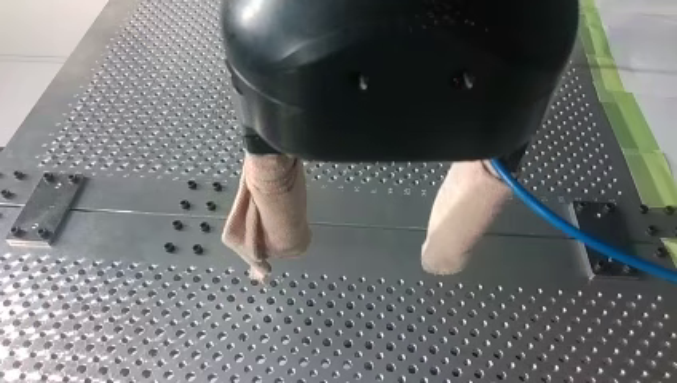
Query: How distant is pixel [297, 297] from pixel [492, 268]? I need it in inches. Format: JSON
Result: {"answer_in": 8.1}
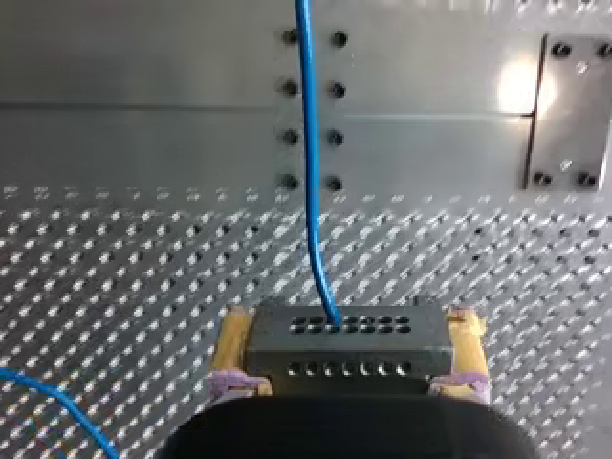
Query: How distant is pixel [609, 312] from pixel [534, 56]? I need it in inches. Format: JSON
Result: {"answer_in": 7.6}
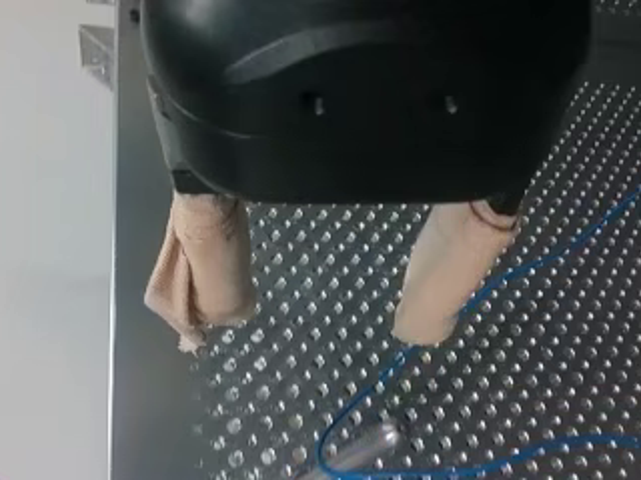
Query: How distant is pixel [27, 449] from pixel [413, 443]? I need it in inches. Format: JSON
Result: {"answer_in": 9.4}
